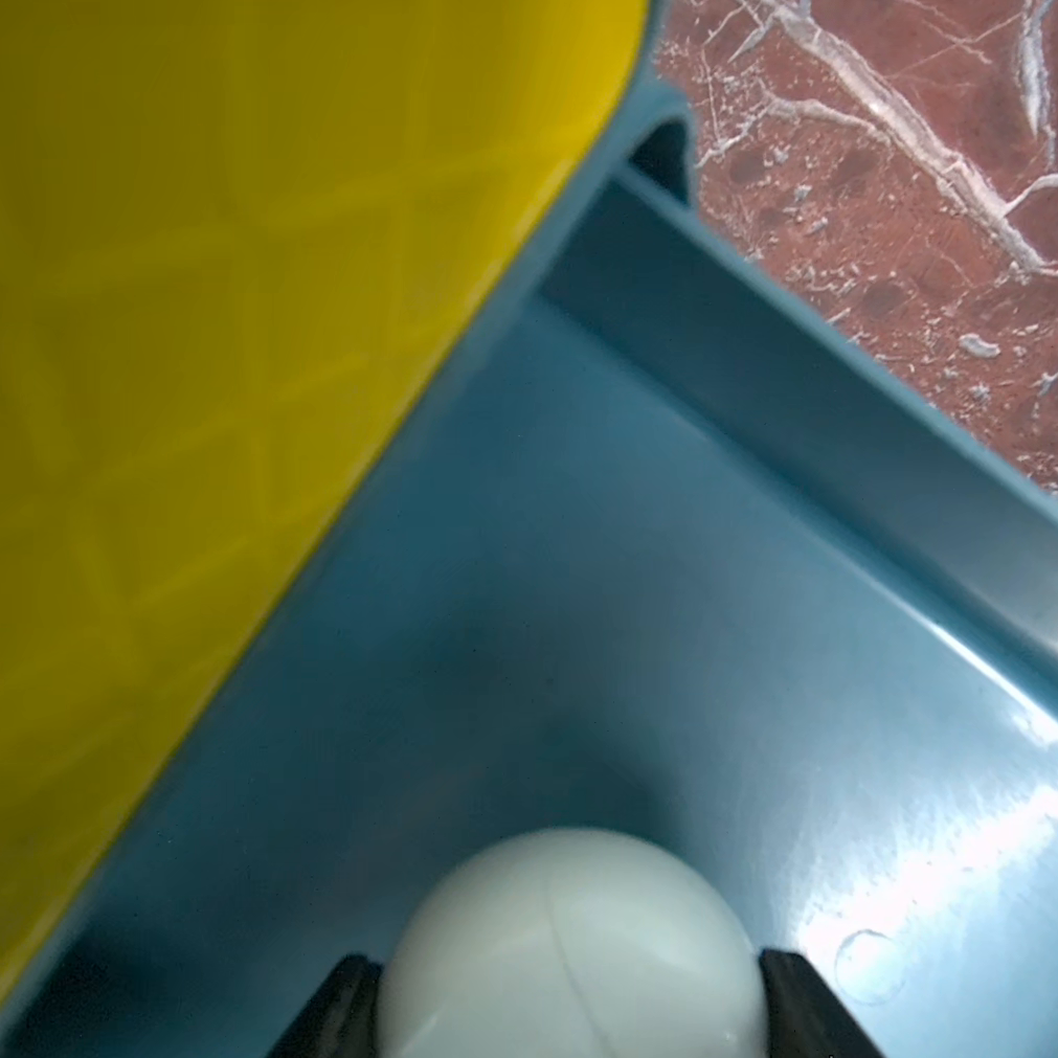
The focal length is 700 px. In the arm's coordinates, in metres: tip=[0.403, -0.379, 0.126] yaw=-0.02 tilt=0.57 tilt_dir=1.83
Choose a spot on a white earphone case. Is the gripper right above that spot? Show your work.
White earphone case: at (570, 1036)
Where the gripper would land: (569, 980)
Offset right in the image: about 0.003 m
Offset up in the image: about 0.000 m
Image right, in the arm's axes = (cos(yaw), sin(yaw)) = (cos(-0.02), sin(-0.02)) = (1.000, -0.020)
Image up, in the arm's axes = (-sin(yaw), cos(yaw)) = (0.020, 1.000)
Move = offset right * image right + offset up * image up = 0.003 * (1.000, -0.020) + 0.000 * (0.020, 1.000) = (0.003, 0.000) m
Goal = tip + move = (0.403, -0.379) + (0.003, 0.000) = (0.406, -0.379) m
Distance to move = sqrt(0.003^2 + 0.000^2) = 0.003 m
Lined up (within 0.02 m)? 0.003 < 0.02, so yes
